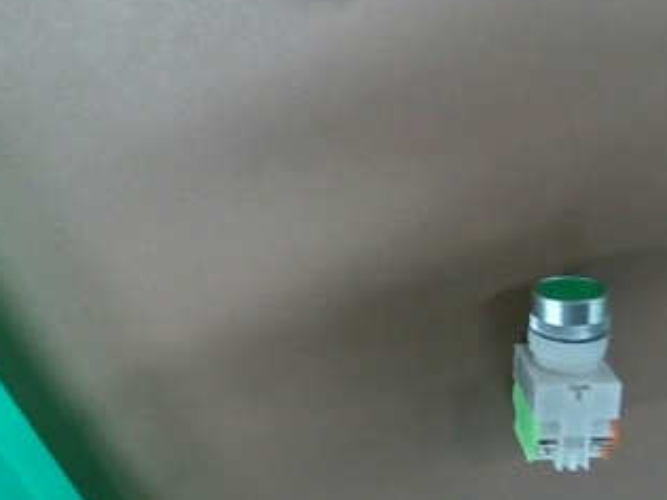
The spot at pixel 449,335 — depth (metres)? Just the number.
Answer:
0.304
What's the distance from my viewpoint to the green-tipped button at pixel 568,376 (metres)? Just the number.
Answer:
0.280
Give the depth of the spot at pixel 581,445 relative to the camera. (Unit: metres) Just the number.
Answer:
0.280
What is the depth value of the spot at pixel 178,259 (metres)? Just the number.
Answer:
0.292
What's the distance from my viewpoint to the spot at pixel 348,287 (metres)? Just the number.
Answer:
0.297
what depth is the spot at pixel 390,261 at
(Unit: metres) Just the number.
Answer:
0.295
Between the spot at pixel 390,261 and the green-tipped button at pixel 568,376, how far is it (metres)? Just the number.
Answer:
0.074
